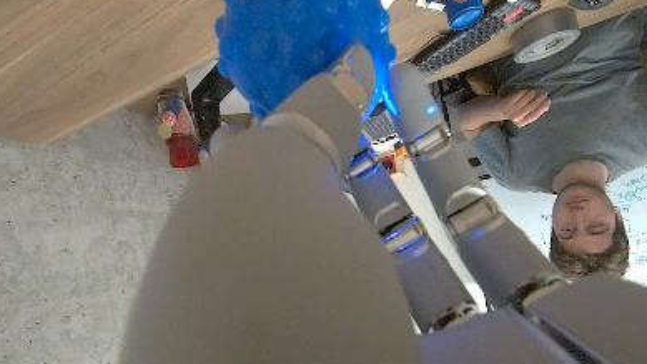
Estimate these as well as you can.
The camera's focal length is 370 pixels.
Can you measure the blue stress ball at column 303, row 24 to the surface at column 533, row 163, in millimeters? approximately 1326 mm
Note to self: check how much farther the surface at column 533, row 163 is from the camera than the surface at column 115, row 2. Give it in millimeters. approximately 808 mm
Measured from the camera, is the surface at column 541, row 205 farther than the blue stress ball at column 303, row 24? yes
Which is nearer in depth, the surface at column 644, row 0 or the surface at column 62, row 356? the surface at column 62, row 356
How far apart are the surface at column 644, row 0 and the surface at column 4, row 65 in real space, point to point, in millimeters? approximately 1501 mm
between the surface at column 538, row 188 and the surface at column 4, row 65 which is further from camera the surface at column 538, row 188
